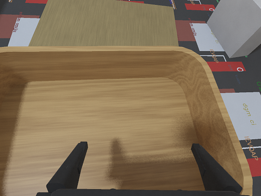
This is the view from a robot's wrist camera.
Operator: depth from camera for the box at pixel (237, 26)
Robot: 0.252 m.
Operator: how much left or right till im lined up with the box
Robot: Right by 0.162 m.
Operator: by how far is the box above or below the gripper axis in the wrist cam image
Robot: Up by 0.074 m.
